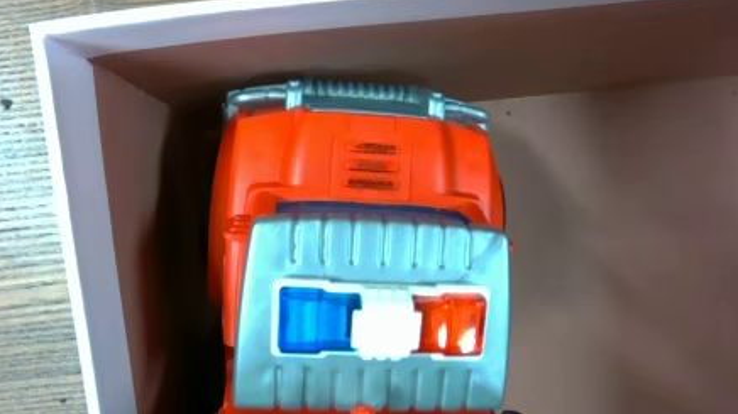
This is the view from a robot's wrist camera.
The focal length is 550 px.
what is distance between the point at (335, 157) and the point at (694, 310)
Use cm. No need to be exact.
14 centimetres
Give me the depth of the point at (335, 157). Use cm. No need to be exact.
10 centimetres
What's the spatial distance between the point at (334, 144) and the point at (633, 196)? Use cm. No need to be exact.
12 centimetres
